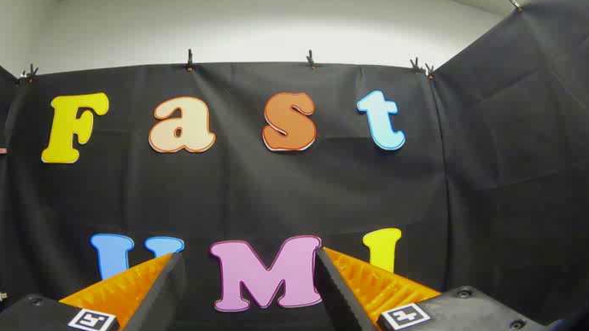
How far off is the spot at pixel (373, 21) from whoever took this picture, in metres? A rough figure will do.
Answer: 1.50 m
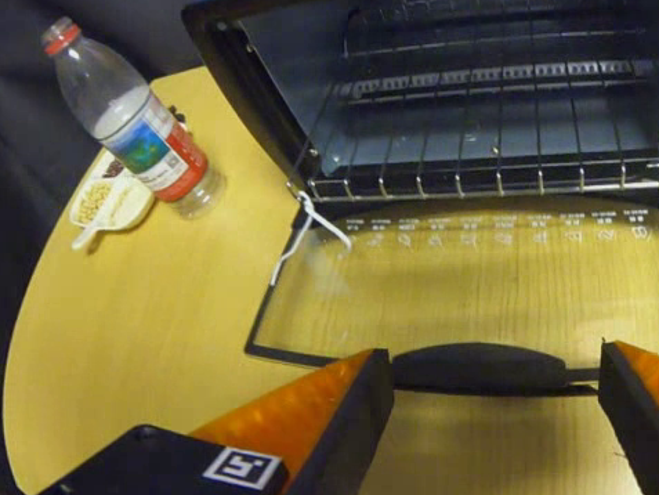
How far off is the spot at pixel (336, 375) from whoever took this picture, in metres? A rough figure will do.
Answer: 0.14 m
